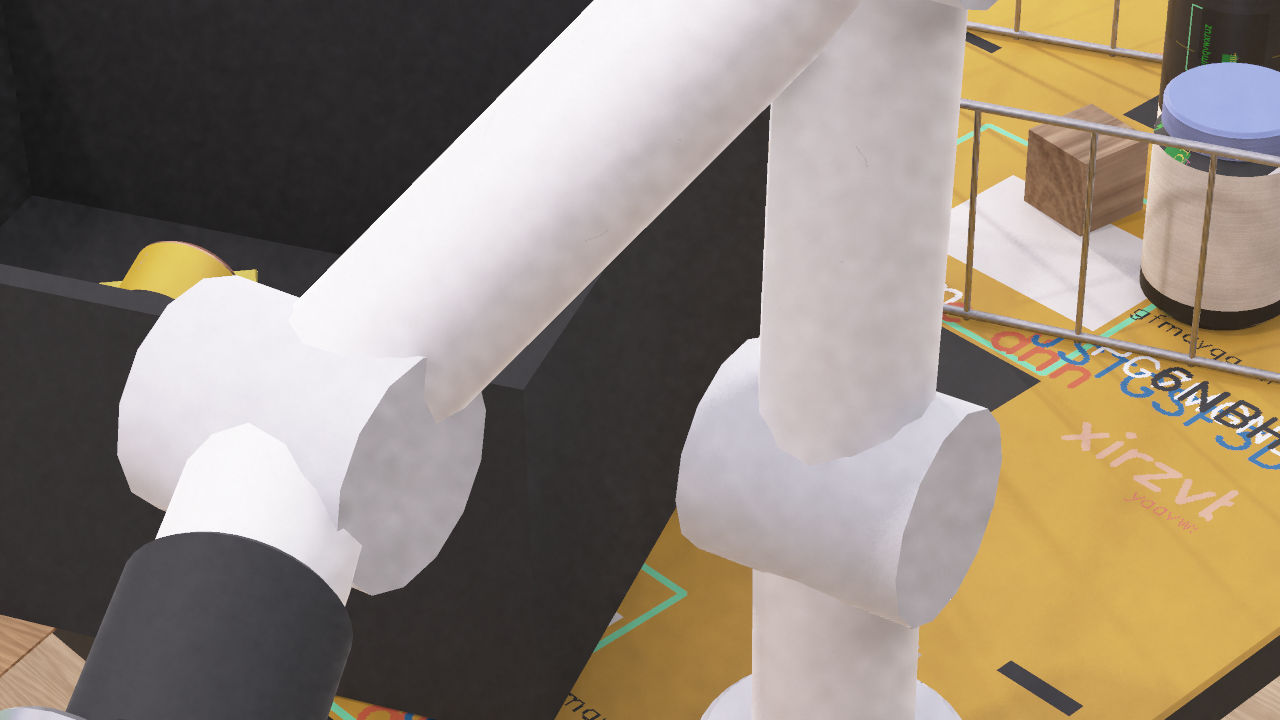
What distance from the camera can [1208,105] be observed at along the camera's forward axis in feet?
4.388

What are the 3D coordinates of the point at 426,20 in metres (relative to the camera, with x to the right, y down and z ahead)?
(-0.096, -0.153, 1.342)

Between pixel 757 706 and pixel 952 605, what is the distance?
0.166 metres

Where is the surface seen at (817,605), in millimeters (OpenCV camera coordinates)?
(62, 85, 1030)

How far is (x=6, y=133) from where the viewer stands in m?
1.451

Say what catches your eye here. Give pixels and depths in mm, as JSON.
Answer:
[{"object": "jar", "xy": [1237, 205], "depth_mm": 1334}]

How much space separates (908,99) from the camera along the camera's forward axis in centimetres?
92.4

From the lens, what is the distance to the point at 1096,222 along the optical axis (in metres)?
1.450

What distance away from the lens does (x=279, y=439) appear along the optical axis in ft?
2.951

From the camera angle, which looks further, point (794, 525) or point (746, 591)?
point (746, 591)

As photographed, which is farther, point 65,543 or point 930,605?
point 65,543

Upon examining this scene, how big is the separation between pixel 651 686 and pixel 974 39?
1.810ft

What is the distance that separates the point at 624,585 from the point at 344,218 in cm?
29.0

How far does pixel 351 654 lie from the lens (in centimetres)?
116.5

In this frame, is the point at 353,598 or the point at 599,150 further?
the point at 353,598

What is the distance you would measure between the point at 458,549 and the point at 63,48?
43.7 cm

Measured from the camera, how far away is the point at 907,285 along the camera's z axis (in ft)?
3.157

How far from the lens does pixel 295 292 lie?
1411mm
